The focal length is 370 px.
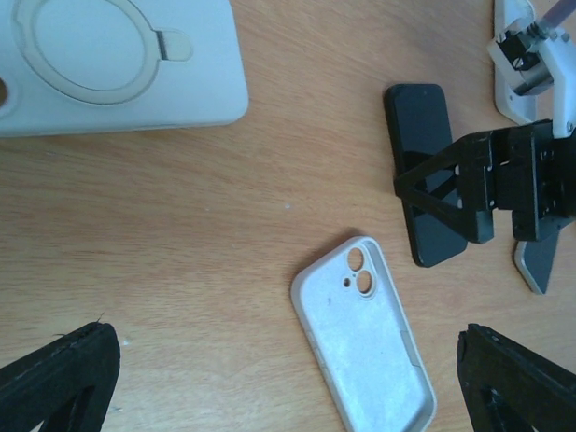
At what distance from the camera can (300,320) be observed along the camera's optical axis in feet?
0.735

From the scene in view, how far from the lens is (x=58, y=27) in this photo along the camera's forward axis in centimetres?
15.1

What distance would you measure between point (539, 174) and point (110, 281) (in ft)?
0.747

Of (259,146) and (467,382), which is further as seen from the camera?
(259,146)

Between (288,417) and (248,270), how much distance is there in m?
0.092

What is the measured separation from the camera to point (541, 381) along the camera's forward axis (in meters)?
0.066

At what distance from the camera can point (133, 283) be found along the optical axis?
17.2 centimetres

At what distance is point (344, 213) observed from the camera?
25.2 centimetres

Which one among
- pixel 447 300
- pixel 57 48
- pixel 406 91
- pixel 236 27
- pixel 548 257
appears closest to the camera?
pixel 57 48

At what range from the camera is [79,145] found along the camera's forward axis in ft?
0.534

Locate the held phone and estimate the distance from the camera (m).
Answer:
(424,181), 0.276 m

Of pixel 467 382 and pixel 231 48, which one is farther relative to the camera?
pixel 231 48

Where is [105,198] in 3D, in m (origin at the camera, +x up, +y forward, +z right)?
(0.008, 0.167, -0.084)

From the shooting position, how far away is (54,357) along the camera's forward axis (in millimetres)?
73

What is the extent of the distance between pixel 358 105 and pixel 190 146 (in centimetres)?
13.4

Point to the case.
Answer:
(363,344)

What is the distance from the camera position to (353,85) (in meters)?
0.266

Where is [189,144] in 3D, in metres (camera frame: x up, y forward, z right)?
(0.038, 0.192, -0.052)

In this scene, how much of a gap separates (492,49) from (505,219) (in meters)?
0.216
